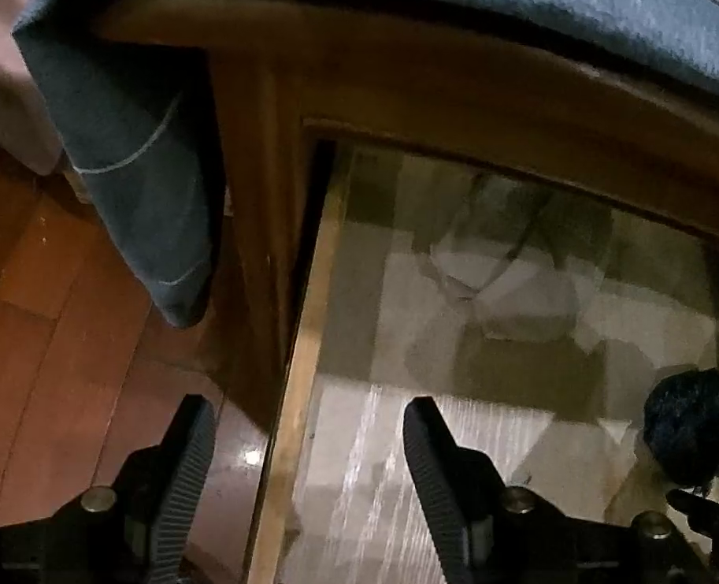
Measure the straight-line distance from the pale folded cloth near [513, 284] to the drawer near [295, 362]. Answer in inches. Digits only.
5
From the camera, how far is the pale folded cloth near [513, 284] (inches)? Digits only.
10
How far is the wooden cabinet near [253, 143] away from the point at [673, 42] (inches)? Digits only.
5
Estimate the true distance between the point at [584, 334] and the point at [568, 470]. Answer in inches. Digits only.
3
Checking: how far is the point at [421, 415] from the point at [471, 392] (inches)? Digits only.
7
